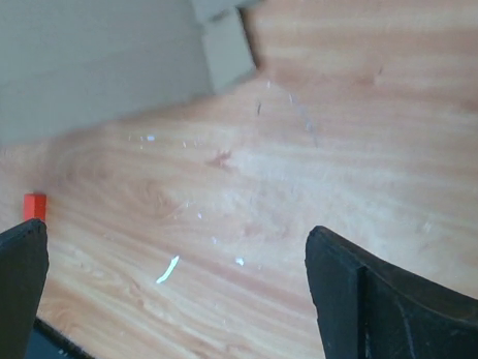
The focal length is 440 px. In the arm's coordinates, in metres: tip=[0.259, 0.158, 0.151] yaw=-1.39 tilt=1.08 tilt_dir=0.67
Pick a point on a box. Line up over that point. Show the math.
Box: at (71, 27)
Where the gripper would land: (347, 208)
Gap right in the image ≈ -0.176 m
Gap up in the image ≈ 0.129 m
Image right, in the arm's axes = (cos(yaw), sin(yaw)) = (cos(-1.39), sin(-1.39)) = (0.180, -0.984)
Image up, in the arm's axes = (-sin(yaw), cos(yaw)) = (0.984, 0.180)
Move = gap right × image right + gap up × image up = -0.176 × (0.180, -0.984) + 0.129 × (0.984, 0.180) = (0.095, 0.196) m
Goal = tip + move = (0.259, 0.158) + (0.095, 0.196) = (0.354, 0.354) m
Distance to move = √(0.095² + 0.196²) = 0.218 m
Lined up before the move (within 0.02 m)? 0.218 ≥ 0.02, so no
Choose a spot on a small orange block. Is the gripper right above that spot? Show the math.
Small orange block: at (35, 199)
Where the gripper would land: (347, 208)
Gap right in the image ≈ -0.331 m
Gap up in the image ≈ -0.002 m
Image right, in the arm's axes = (cos(yaw), sin(yaw)) = (cos(-1.39), sin(-1.39)) = (0.180, -0.984)
Image up, in the arm's axes = (-sin(yaw), cos(yaw)) = (0.984, 0.180)
Move = gap right × image right + gap up × image up = -0.331 × (0.180, -0.984) + (-0.002) × (0.984, 0.180) = (-0.062, 0.325) m
Goal = tip + move = (0.259, 0.158) + (-0.062, 0.325) = (0.197, 0.483) m
Distance to move = √((-0.062)² + 0.325²) = 0.331 m
Lined up (within 0.02 m)? 0.331 ≥ 0.02, so no
